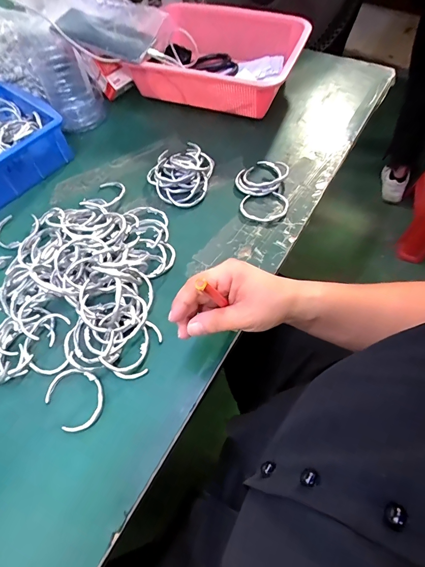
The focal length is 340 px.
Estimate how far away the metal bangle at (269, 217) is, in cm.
49.0
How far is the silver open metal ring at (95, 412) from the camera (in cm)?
36.4
